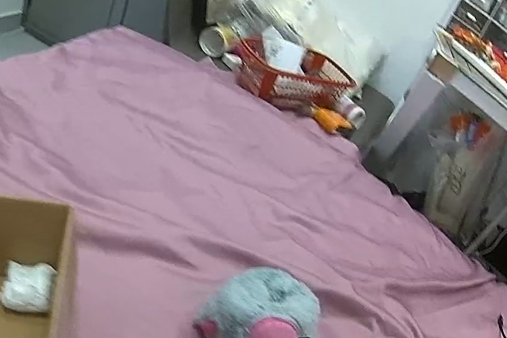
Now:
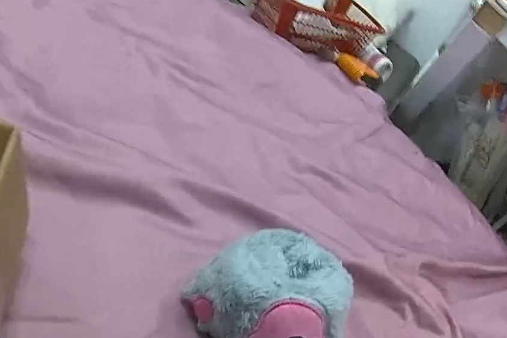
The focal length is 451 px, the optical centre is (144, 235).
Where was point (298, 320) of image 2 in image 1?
[278, 331]
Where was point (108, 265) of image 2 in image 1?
[137, 303]
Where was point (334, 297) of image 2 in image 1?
[304, 314]
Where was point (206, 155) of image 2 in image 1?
[205, 213]
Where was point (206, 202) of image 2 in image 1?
[207, 251]
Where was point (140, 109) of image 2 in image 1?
[150, 178]
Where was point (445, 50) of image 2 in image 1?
[409, 96]
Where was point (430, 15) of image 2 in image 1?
[399, 59]
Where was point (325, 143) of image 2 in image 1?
[302, 194]
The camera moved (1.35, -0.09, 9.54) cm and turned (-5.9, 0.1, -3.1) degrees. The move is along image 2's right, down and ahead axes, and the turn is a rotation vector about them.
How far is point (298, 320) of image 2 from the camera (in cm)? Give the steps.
Match in image 1: (278, 331)
Lens distortion: too large to triangulate
Depth by eye: about 21.7 cm
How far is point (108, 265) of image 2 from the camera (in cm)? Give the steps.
Match in image 1: (137, 303)
Lens distortion: small
Corrected for the turn = (137, 303) rotated by (5.9, -0.1, 3.1) degrees = (134, 256)
Shift in x = 134 - 108 = 26 px
Pixels from centre = 134 - 144 = -10 px
Depth = (focal length * move right - pixels from centre * move ahead) / shift = (451 * 1.35 - (-10) * 9.54) / 26 = (608.85 - (-95.4)) / 26 = 704.25 / 26 = 27.1 cm
